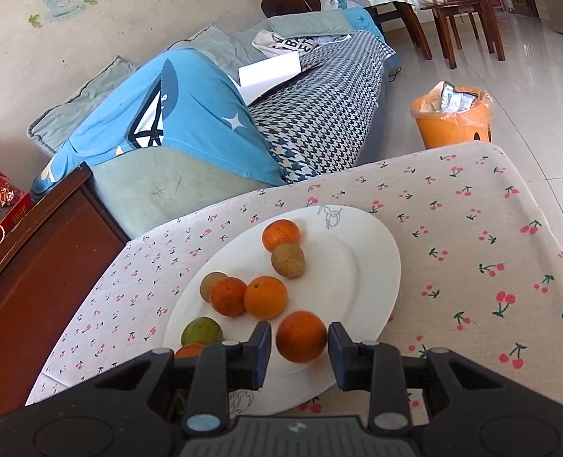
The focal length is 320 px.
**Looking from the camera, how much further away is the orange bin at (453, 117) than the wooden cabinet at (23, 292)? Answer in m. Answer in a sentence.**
Subtracting the depth of the wooden cabinet at (23, 292) from that of the orange bin at (453, 117) gives 0.202 meters.

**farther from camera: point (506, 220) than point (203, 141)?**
no

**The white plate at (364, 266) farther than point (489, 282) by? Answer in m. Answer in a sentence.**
The white plate at (364, 266) is farther from the camera than point (489, 282) by 0.052 meters.

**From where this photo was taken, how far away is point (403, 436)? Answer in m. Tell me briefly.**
Point (403, 436) has a depth from the camera of 0.048 meters.

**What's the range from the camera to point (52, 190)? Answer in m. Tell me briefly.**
The camera's distance to point (52, 190) comes out to 0.413 meters.

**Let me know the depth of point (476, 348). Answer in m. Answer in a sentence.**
Relative to the camera, point (476, 348) sits at a depth of 0.138 meters.

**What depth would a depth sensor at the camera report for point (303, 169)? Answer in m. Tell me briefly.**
Point (303, 169) appears at a camera distance of 0.466 meters.

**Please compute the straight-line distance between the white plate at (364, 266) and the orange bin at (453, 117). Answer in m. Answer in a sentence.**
The distance of the white plate at (364, 266) from the orange bin at (453, 117) is about 0.516 meters.

